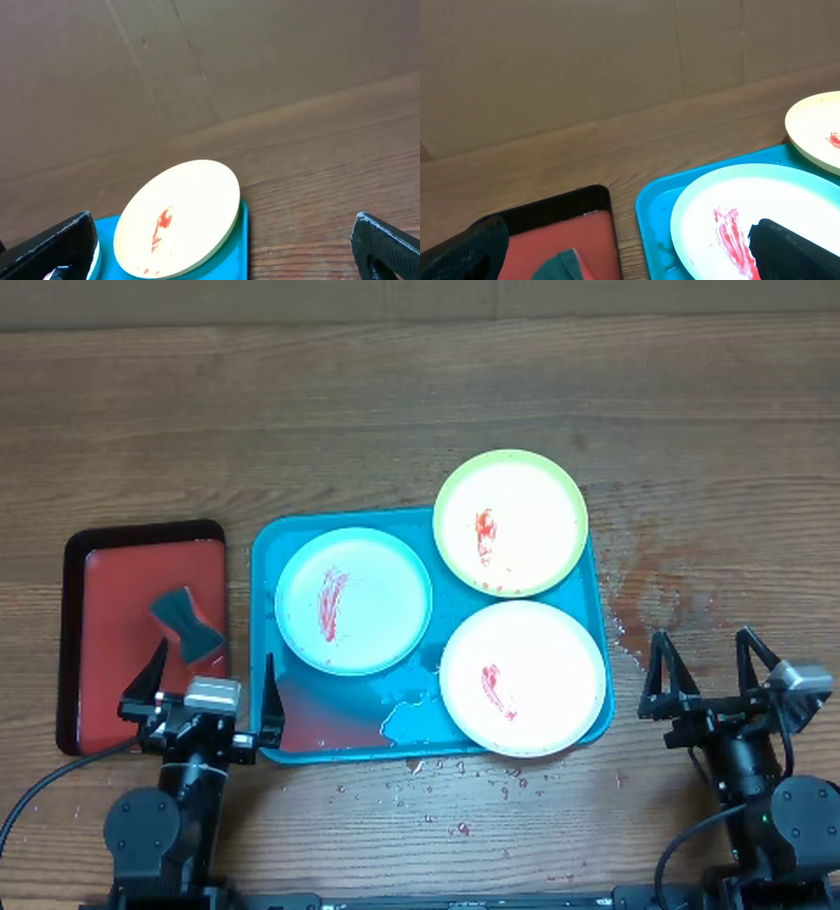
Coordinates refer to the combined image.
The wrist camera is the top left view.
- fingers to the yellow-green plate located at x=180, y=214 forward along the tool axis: 0.227 meters
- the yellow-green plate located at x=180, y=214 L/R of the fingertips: left
